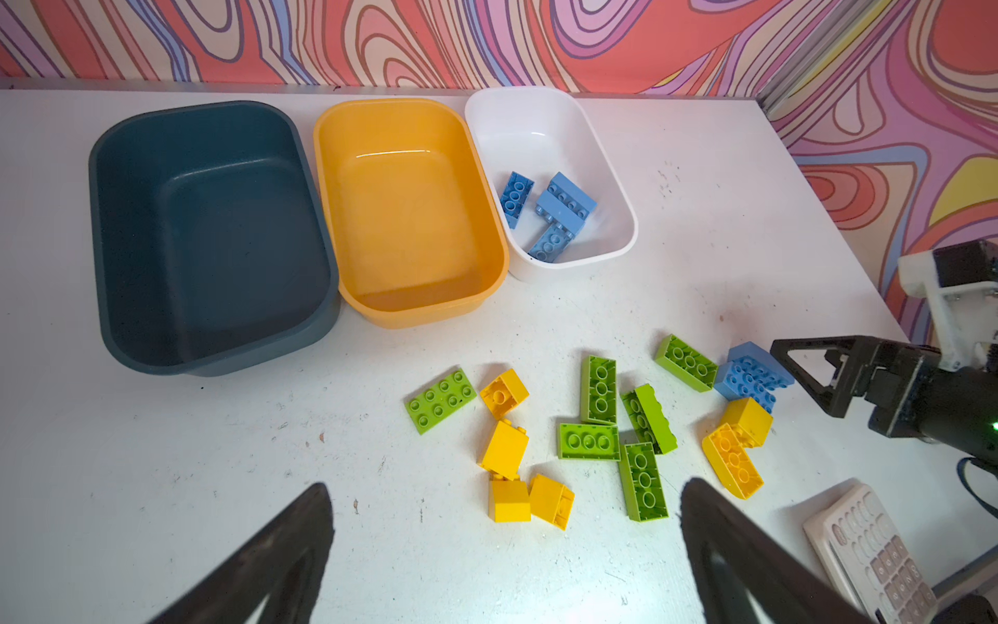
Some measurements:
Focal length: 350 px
1. If the picture were rotated 90 degrees to the right, would the yellow brick @ (x=504, y=395) sit below or above the blue brick @ (x=736, y=384)?
(A) above
(B) below
(A) above
2. If the blue brick @ (x=736, y=384) were exchanged with the yellow brick @ (x=504, y=395), would the blue brick @ (x=736, y=384) have to travel rightward in the camera's view?
(A) no
(B) yes
(A) no
